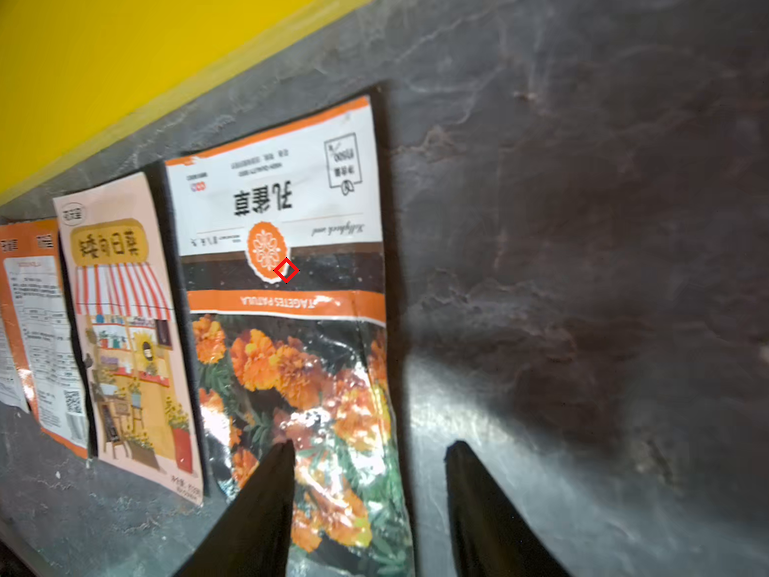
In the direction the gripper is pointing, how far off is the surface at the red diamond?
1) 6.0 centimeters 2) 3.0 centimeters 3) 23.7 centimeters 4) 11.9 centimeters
1) 6.0 centimeters

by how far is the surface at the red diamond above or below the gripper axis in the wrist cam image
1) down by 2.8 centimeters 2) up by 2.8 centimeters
2) up by 2.8 centimeters

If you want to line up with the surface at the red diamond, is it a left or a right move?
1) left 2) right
1) left

